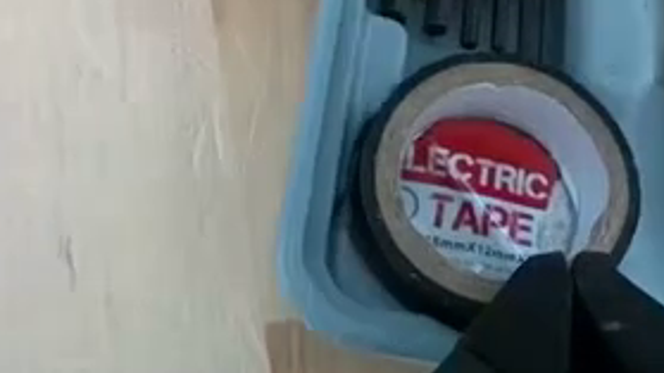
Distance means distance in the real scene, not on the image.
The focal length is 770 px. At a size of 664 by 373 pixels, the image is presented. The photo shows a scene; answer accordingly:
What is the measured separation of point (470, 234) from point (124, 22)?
0.076m

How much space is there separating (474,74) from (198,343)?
6.3 centimetres

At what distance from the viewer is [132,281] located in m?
0.135

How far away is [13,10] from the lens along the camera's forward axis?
0.493ft

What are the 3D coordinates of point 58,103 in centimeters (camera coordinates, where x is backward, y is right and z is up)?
(-14.5, -4.6, 1.5)

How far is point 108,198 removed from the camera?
140mm

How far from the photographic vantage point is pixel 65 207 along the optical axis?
138 mm

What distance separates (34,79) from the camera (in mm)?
146

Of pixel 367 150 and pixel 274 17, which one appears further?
pixel 274 17

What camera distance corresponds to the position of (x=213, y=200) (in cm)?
14.2

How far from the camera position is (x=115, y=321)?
13.2cm

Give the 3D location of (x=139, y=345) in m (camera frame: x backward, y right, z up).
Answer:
(-0.131, -0.029, -0.025)

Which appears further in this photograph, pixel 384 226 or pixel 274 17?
pixel 274 17

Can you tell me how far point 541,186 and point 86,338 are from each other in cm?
7.7

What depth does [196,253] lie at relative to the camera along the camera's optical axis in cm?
13.8

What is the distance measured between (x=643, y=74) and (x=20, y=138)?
4.47 inches

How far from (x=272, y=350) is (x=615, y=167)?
0.217 feet

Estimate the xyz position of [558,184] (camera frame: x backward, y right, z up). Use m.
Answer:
(-0.134, 0.040, 0.000)

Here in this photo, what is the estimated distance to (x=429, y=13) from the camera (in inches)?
5.70

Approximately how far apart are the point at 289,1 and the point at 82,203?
0.183ft
